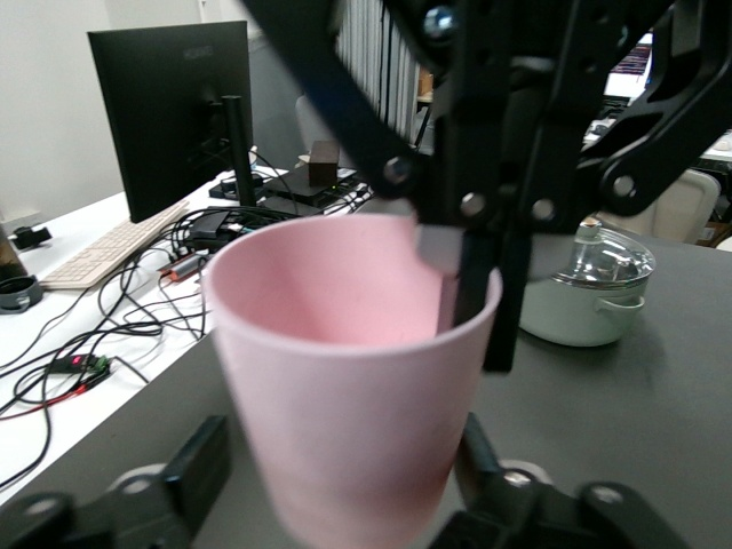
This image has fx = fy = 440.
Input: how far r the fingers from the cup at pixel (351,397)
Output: approx. 87 mm
